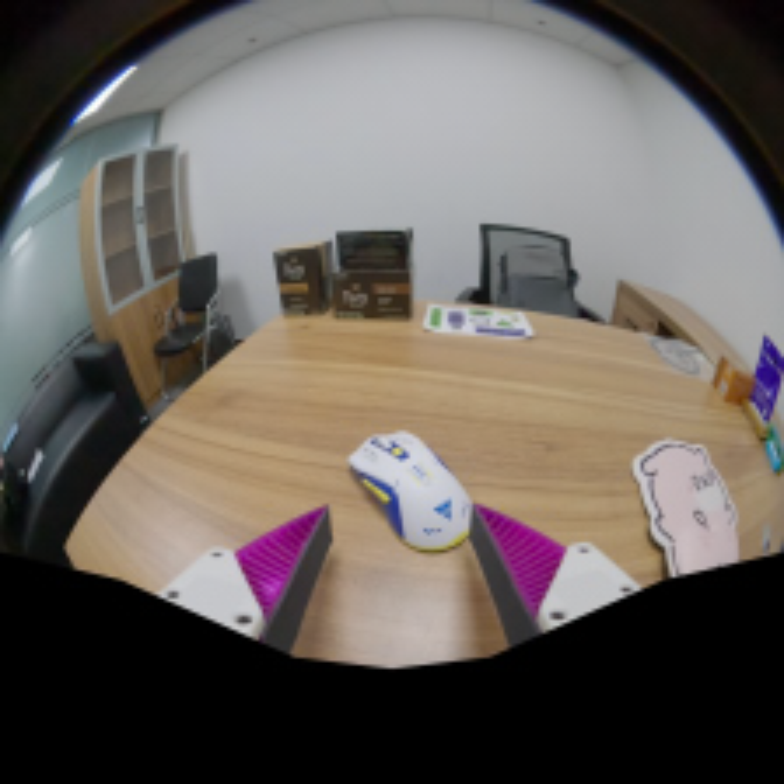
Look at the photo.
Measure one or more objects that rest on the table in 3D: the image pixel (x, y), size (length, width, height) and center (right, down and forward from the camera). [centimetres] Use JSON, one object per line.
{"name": "white computer mouse", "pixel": [428, 509], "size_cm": [10.8, 5.6, 3.6], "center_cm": [1.5, 7.7, 23.2]}

